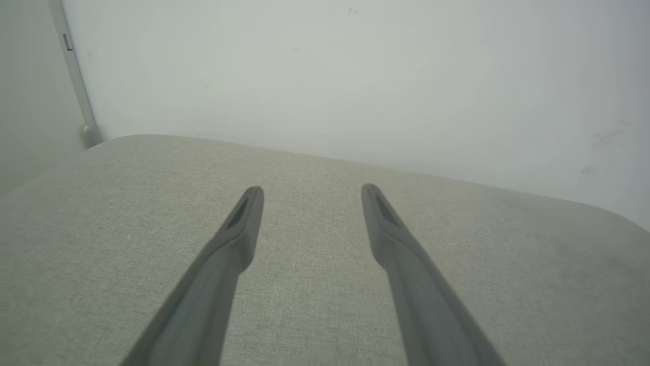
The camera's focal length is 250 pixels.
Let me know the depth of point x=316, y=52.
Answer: about 567 millimeters
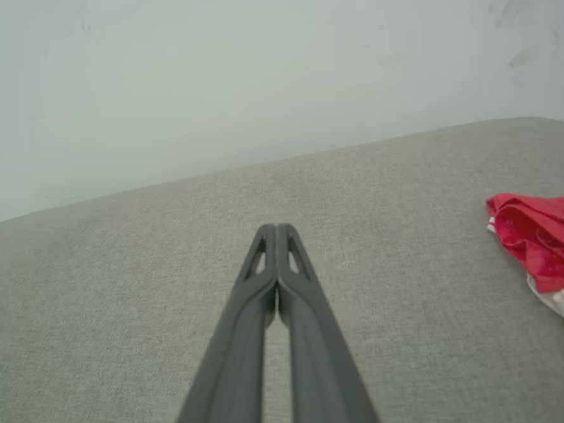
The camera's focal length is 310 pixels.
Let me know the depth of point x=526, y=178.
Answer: about 316 millimeters
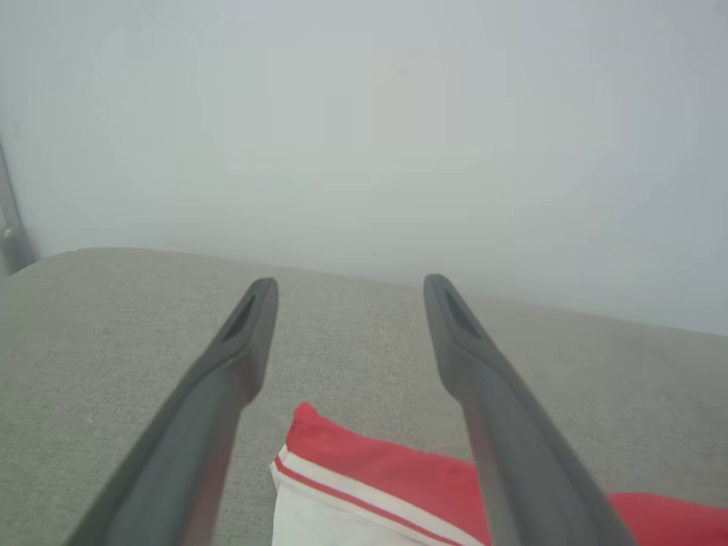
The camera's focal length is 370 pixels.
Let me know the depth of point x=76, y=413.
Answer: about 260 millimeters
